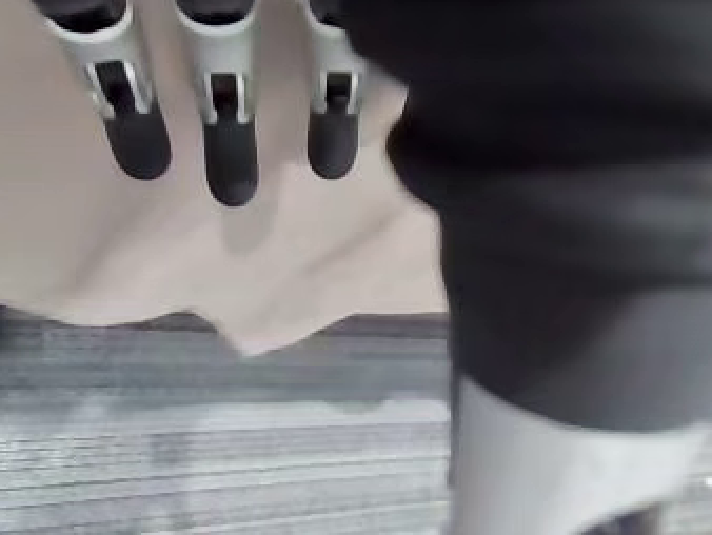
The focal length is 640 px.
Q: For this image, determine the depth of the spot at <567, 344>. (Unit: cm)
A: 6.8 cm
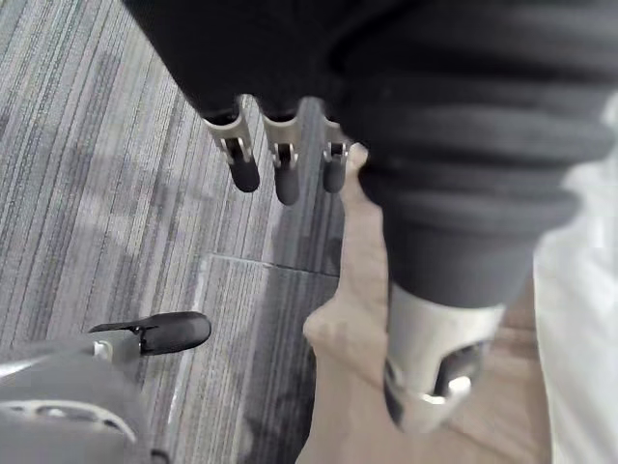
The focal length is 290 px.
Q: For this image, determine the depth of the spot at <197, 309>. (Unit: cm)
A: 56.7 cm
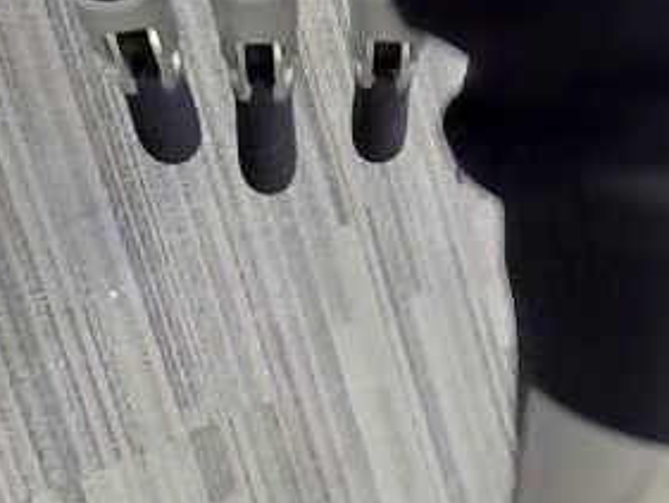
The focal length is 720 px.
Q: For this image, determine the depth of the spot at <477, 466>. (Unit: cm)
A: 82.7 cm
